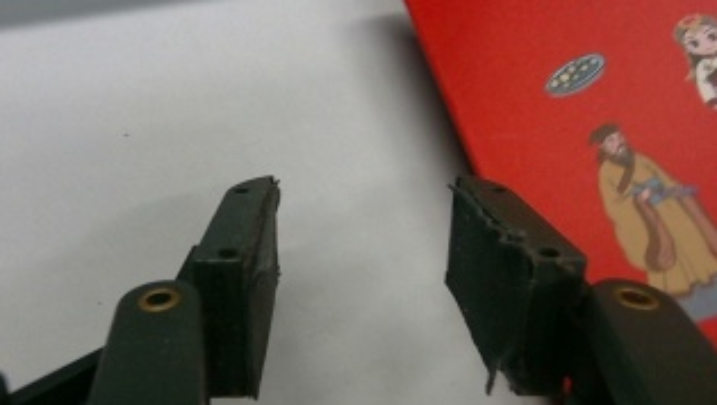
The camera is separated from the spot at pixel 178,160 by 12.5 cm.
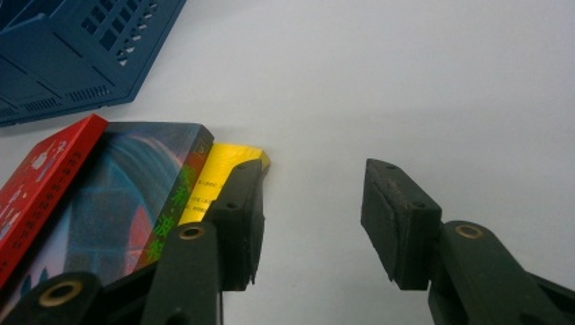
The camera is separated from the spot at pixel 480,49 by 18.4 cm.
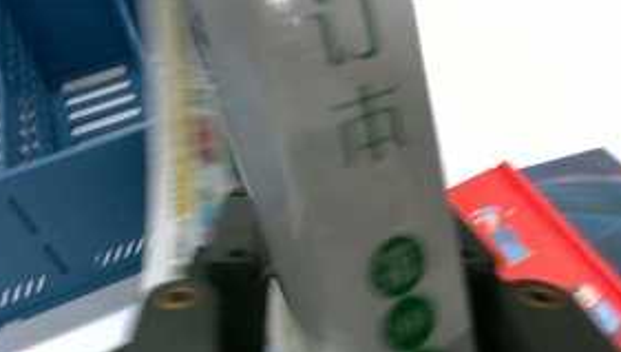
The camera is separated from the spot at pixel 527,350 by 6.1 cm.
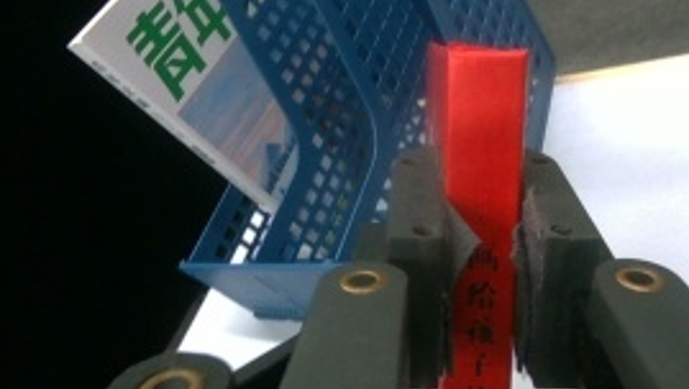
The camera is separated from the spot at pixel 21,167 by 118.2 cm.
